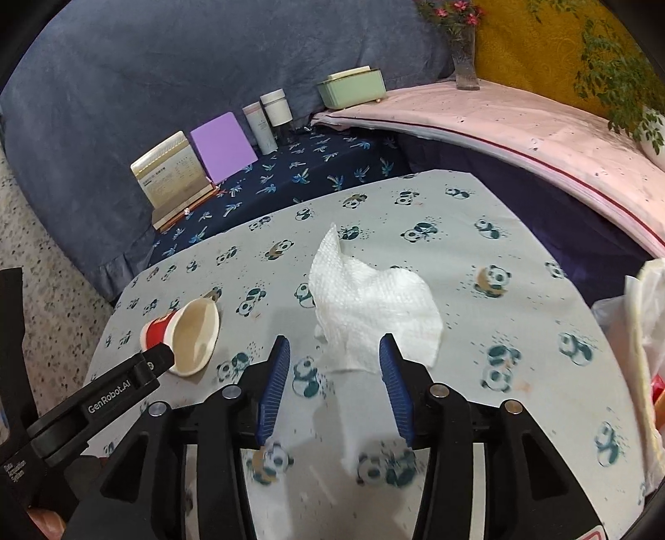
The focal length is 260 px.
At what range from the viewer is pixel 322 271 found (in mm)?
199

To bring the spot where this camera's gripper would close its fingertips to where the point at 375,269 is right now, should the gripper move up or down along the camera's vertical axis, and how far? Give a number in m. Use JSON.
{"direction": "up", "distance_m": 0.045}

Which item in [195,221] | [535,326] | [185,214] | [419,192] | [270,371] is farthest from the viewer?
[185,214]

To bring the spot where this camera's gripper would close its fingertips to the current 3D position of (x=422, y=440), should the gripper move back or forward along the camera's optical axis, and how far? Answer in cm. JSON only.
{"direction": "back", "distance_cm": 6.6}

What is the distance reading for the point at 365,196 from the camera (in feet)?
1.065

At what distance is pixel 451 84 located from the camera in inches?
29.37

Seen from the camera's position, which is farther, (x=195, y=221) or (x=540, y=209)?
(x=195, y=221)

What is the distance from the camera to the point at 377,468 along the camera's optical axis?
12.0cm

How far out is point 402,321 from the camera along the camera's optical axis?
166 mm

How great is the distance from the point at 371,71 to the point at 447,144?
13.94 inches

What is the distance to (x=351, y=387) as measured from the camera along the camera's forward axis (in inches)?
6.41

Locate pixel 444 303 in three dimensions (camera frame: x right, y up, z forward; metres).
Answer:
(0.084, -0.018, 0.184)

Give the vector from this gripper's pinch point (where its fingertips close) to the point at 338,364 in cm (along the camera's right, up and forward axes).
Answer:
(0.2, -2.4, 4.8)

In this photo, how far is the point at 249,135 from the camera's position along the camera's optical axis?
0.733 metres

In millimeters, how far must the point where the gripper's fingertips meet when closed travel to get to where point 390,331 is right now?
50

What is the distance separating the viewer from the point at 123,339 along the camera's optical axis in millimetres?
290

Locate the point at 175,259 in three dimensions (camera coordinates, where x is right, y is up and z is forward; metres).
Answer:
(-0.282, 0.035, 0.394)

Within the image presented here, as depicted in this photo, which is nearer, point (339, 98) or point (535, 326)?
point (535, 326)

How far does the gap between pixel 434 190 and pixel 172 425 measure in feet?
1.093

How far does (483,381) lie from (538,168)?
0.993 ft

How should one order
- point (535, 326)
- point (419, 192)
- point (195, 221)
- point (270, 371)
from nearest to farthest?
point (270, 371) < point (535, 326) < point (419, 192) < point (195, 221)

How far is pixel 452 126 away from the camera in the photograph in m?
0.351

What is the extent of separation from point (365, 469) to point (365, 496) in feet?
0.059

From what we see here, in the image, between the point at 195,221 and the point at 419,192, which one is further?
the point at 195,221

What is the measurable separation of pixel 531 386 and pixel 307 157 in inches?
26.15

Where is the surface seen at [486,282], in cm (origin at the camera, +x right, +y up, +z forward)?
(12.3, -0.3, 18.4)

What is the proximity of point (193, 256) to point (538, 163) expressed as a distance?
535mm
